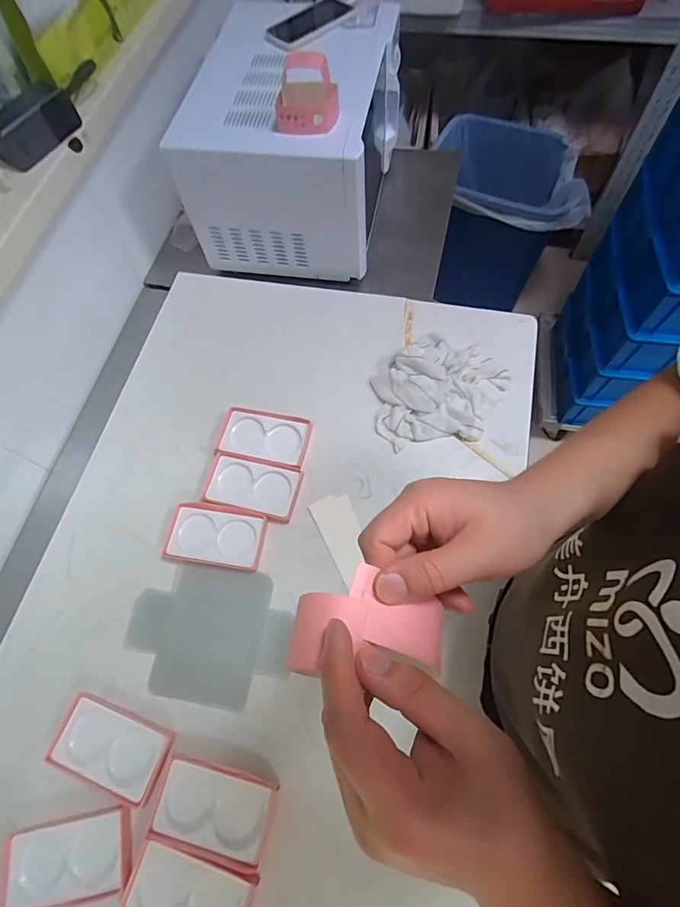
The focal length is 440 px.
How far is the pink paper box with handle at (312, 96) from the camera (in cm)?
62.9
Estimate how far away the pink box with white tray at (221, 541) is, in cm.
67.7
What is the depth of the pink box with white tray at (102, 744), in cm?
57.3
